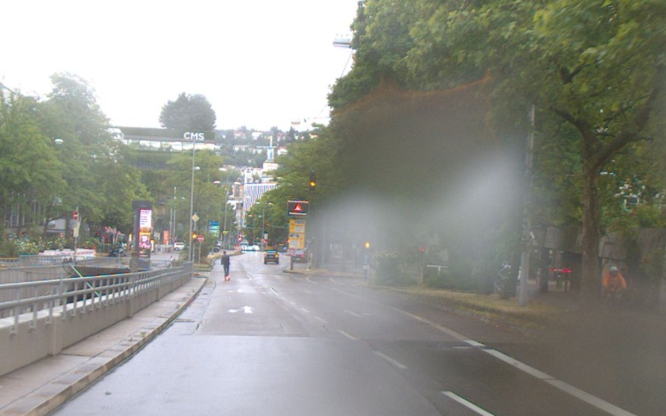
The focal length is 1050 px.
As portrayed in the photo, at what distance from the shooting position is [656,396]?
13.1 m

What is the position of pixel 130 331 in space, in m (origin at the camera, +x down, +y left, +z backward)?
(2.29, 3.95, -20.34)

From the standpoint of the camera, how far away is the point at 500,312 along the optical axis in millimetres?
32994

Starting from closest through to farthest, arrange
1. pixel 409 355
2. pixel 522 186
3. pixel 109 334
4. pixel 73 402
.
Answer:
pixel 73 402
pixel 409 355
pixel 109 334
pixel 522 186

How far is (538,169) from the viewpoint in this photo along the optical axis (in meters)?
36.5

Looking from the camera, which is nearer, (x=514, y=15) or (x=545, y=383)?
(x=545, y=383)

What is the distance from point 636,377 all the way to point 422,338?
7723mm

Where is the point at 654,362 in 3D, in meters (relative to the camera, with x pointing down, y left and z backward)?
(2.30, -5.00, -16.42)

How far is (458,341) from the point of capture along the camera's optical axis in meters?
21.6

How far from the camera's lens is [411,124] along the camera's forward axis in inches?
1308

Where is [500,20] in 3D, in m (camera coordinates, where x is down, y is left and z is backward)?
(-2.79, -2.62, -16.69)

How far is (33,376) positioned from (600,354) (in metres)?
10.9

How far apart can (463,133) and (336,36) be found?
16.7 feet

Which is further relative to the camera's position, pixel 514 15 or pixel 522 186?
pixel 522 186

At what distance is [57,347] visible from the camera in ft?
48.3

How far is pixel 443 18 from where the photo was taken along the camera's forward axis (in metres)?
18.9

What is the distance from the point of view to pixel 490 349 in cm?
1995

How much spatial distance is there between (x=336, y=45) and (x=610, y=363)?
18464 mm

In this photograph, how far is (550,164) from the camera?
3166 cm

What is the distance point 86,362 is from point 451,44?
861cm

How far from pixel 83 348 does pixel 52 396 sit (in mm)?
5757

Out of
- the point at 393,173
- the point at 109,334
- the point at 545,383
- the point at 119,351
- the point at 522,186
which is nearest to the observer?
the point at 545,383

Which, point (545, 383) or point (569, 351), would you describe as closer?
point (545, 383)
